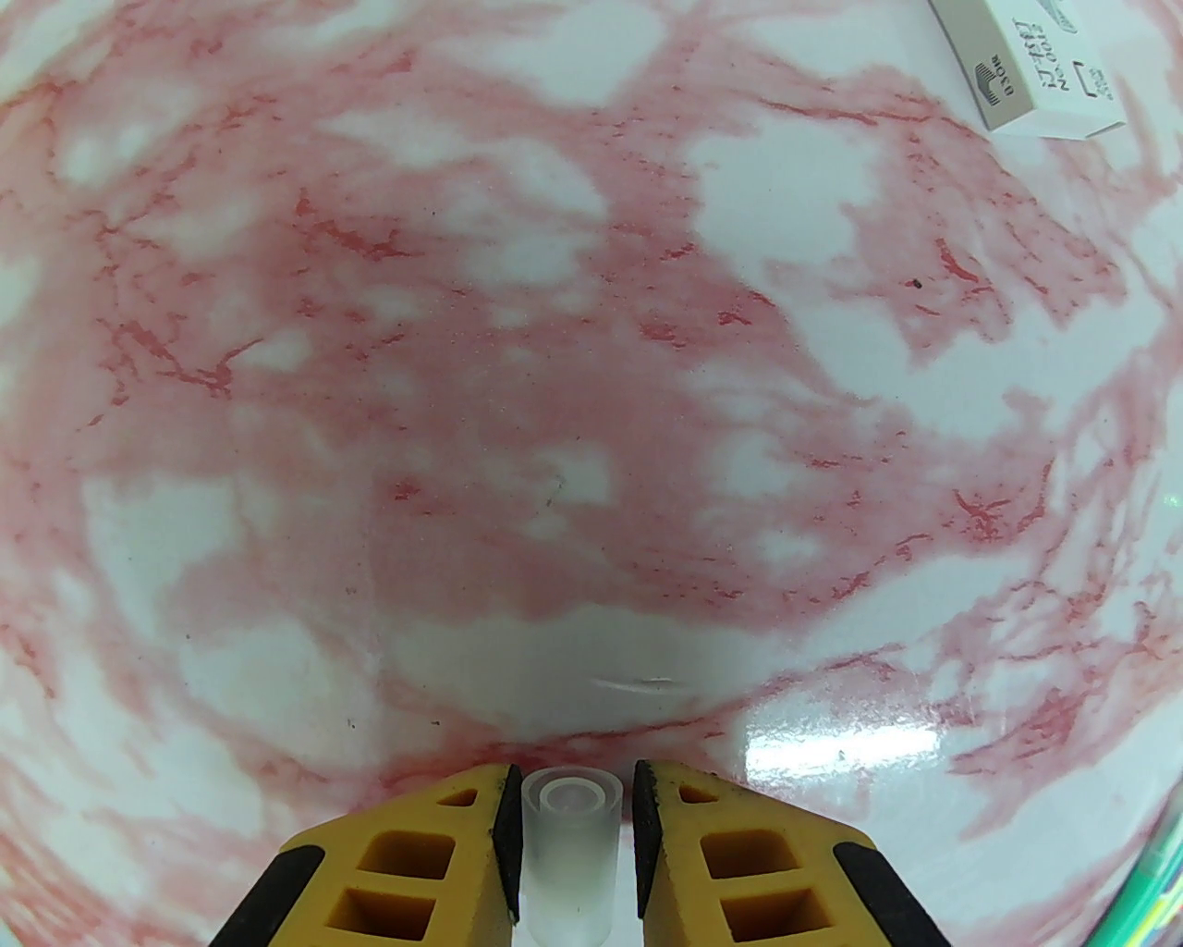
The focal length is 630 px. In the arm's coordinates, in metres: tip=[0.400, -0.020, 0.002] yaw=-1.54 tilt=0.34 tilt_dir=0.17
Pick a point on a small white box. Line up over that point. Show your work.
Small white box: at (995, 44)
Spot straight below the gripper: (540, 766)
Error right in the picture ≈ 0.071 m
Error up in the picture ≈ 0.118 m
Picture right, in the arm's axes = (cos(yaw), sin(yaw)) = (cos(-1.54), sin(-1.54)) = (0.031, -1.000)
Picture up, in the arm's axes = (-sin(yaw), cos(yaw)) = (1.000, 0.031)
Move = error right * picture right + error up * picture up = 0.071 * (0.031, -1.000) + 0.118 * (1.000, 0.031) = (0.120, -0.067) m
Target = tip + move = (0.400, -0.020) + (0.120, -0.067) = (0.520, -0.087) m
Distance to move = sqrt(0.120^2 + (-0.067)^2) = 0.137 m
Lined up to begin with (within 0.02 m)? 0.137 >= 0.02, so no
